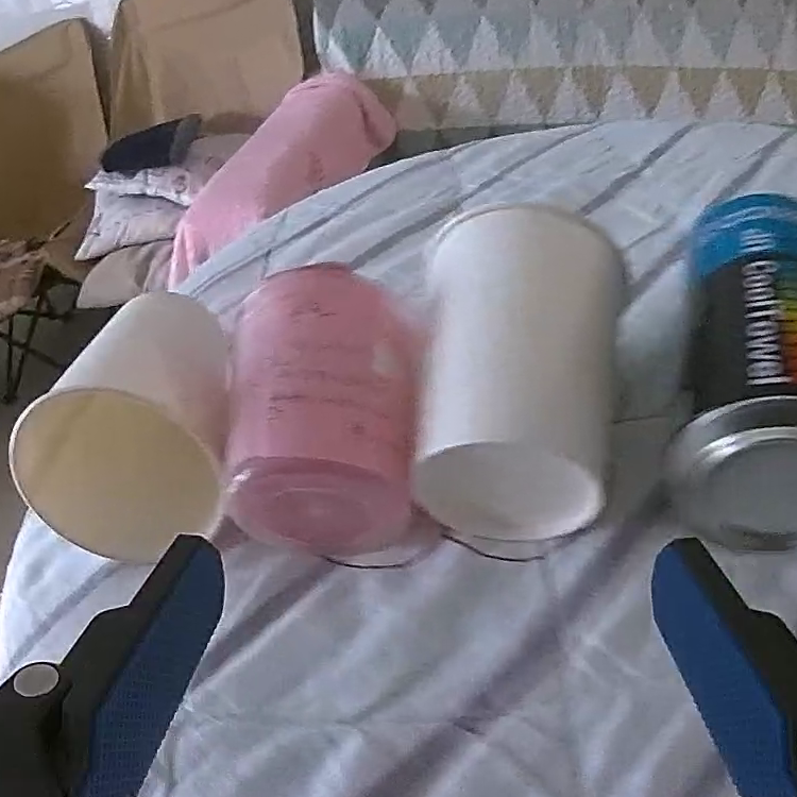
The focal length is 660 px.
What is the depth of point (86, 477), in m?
0.186
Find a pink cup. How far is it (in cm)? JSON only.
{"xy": [323, 421], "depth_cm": 16.9}
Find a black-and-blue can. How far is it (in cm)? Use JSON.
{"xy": [775, 393], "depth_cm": 13.8}
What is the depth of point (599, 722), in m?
0.140
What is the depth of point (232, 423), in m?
0.175
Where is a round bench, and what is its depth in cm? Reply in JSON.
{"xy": [553, 765], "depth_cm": 13.4}
